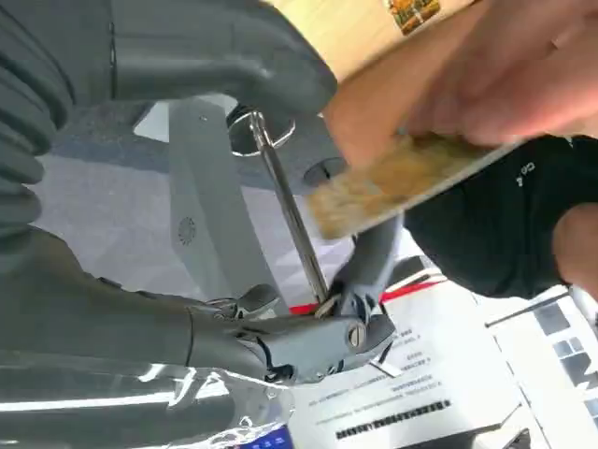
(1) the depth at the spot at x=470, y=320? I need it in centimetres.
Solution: That's 471.2 cm.
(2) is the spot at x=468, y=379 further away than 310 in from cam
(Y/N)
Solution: N
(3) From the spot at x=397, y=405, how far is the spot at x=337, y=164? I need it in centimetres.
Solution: 370.1 cm
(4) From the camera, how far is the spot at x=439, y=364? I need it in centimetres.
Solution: 472.6 cm.
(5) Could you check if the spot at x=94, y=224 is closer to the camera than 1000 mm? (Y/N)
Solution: N
